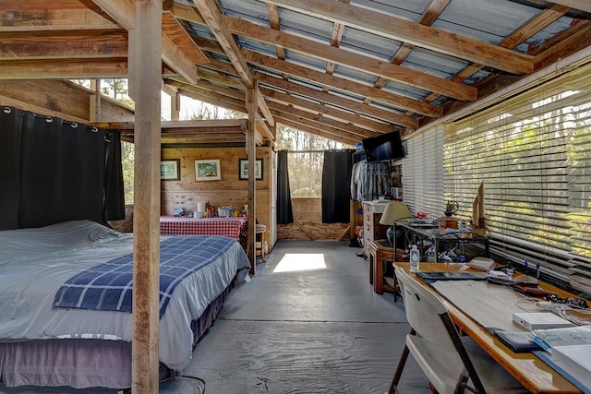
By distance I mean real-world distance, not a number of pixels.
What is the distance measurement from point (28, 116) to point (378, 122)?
4.78 meters

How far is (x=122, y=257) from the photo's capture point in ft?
8.29

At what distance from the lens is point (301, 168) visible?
7207 mm

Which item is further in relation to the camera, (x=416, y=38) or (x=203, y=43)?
(x=203, y=43)

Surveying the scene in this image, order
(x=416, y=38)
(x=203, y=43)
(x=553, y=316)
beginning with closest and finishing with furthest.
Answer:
1. (x=553, y=316)
2. (x=416, y=38)
3. (x=203, y=43)

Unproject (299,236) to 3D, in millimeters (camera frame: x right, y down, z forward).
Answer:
(103, 981, 7137)

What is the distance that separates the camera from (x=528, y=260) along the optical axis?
2059mm

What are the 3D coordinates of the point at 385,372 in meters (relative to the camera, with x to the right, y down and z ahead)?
(0.62, 1.22, 2.00)

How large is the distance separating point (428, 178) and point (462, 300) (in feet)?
8.68

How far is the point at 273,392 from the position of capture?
1806 millimetres

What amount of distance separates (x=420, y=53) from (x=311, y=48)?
3.27 ft

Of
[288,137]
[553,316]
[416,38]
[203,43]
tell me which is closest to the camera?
[553,316]

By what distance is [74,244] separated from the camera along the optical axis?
310cm

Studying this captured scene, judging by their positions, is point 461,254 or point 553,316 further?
point 461,254

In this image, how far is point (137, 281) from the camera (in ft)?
4.77

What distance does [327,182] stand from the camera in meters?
6.94

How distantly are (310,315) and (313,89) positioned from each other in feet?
10.1

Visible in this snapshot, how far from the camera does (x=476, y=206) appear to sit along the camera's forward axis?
2584mm

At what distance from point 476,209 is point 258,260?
3.57 meters

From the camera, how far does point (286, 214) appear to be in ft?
23.0

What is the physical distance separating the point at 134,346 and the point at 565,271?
2.48 meters

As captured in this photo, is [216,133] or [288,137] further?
[288,137]

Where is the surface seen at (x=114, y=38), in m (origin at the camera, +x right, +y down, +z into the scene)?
(-1.16, -1.02, 1.85)
